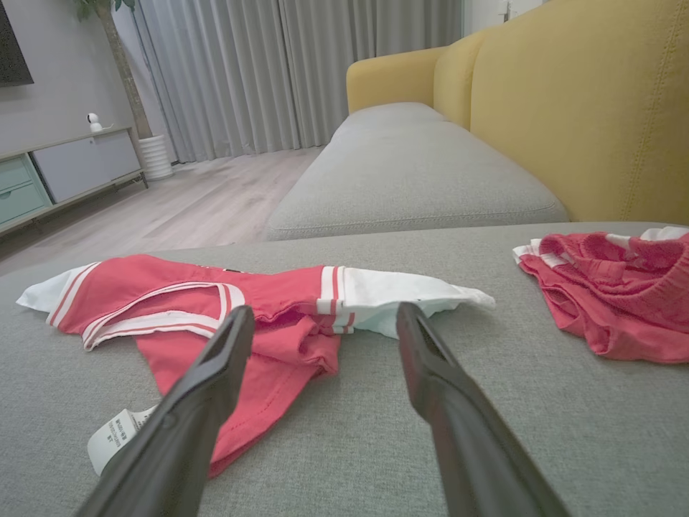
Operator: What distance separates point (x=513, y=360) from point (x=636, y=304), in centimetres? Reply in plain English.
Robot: It comes to 9 cm.
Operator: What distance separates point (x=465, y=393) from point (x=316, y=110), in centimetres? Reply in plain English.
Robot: It comes to 387 cm.
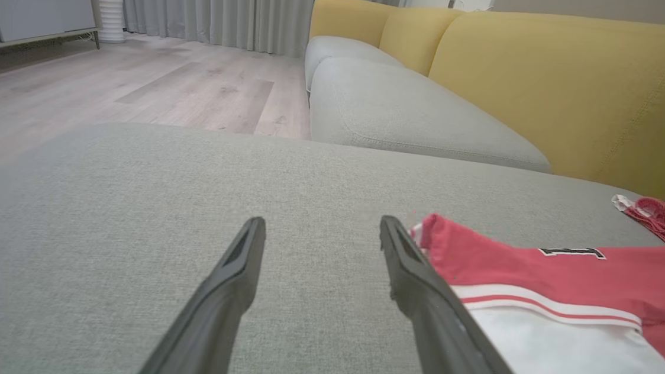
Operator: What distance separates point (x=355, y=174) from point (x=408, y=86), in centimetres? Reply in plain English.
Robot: It comes to 78 cm.
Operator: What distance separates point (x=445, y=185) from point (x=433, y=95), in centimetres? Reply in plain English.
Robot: It comes to 71 cm.
